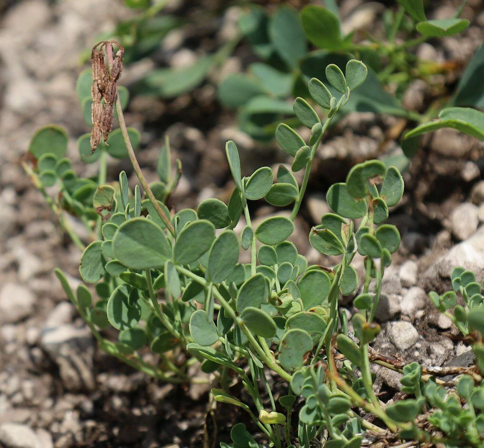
<question>distance from camera to the brown dried pod cluster located at [104, 91]?</question>
<answer>~163 mm.</answer>
<question>Let me know the depth of the slender stem located at [133, 154].</question>
<answer>~157 mm.</answer>
<question>Estimate the distance that separates the slender stem located at [133, 154] and the brown dried pod cluster located at [104, 91].</question>
<answer>~17 mm.</answer>
<question>Tell me: the dried brown seed pod located at [107, 119] or the angular rock located at [71, 354], which is nearer the camera?</question>
<answer>The dried brown seed pod.</answer>
<question>How far is point [18, 380] from me, looking through this camera?</question>
<answer>~217 mm.</answer>
<question>Which object, point [283, 193] or point [129, 383], has more distance to the camera?</question>
<answer>Point [129, 383].</answer>
<question>What's the range from the camera to point [455, 224]?</question>
<answer>~206 mm.</answer>
